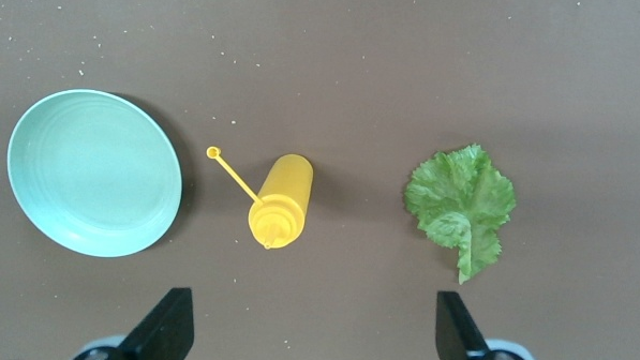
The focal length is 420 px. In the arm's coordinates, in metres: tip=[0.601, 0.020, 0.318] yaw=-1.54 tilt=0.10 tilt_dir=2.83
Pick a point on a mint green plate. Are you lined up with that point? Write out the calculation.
Mint green plate: at (93, 169)
Going straight down, the gripper lands at: (342, 144)
Offset right in the image ≈ -0.295 m
Offset up in the image ≈ -0.029 m
Image right, in the arm's axes = (cos(yaw), sin(yaw)) = (cos(-1.54), sin(-1.54)) = (0.031, -1.000)
Image up, in the arm's axes = (-sin(yaw), cos(yaw)) = (1.000, 0.031)
Move = offset right × image right + offset up × image up = -0.295 × (0.031, -1.000) + (-0.029) × (1.000, 0.031) = (-0.038, 0.294) m
Goal = tip + move = (0.601, 0.020) + (-0.038, 0.294) = (0.563, 0.314) m
Distance to move = √((-0.038)² + 0.294²) = 0.296 m
Lined up (within 0.02 m)? 0.296 ≥ 0.02, so no
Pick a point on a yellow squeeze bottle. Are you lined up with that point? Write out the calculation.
Yellow squeeze bottle: at (277, 212)
Going straight down, the gripper lands at: (342, 144)
Offset right in the image ≈ -0.049 m
Offset up in the image ≈ -0.027 m
Image right, in the arm's axes = (cos(yaw), sin(yaw)) = (cos(-1.54), sin(-1.54)) = (0.031, -1.000)
Image up, in the arm's axes = (-sin(yaw), cos(yaw)) = (1.000, 0.031)
Move = offset right × image right + offset up × image up = -0.049 × (0.031, -1.000) + (-0.027) × (1.000, 0.031) = (-0.029, 0.048) m
Goal = tip + move = (0.601, 0.020) + (-0.029, 0.048) = (0.572, 0.068) m
Distance to move = √((-0.029)² + 0.048²) = 0.056 m
Lined up (within 0.02 m)? 0.056 ≥ 0.02, so no
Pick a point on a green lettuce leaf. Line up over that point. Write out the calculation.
Green lettuce leaf: at (461, 198)
Going straight down, the gripper lands at: (342, 144)
Offset right in the image ≈ 0.137 m
Offset up in the image ≈ -0.063 m
Image right, in the arm's axes = (cos(yaw), sin(yaw)) = (cos(-1.54), sin(-1.54)) = (0.031, -1.000)
Image up, in the arm's axes = (-sin(yaw), cos(yaw)) = (1.000, 0.031)
Move = offset right × image right + offset up × image up = 0.137 × (0.031, -1.000) + (-0.063) × (1.000, 0.031) = (-0.059, -0.139) m
Goal = tip + move = (0.601, 0.020) + (-0.059, -0.139) = (0.542, -0.119) m
Distance to move = √((-0.059)² + (-0.139)²) = 0.151 m
Lined up to begin with (within 0.02 m)? 0.151 ≥ 0.02, so no
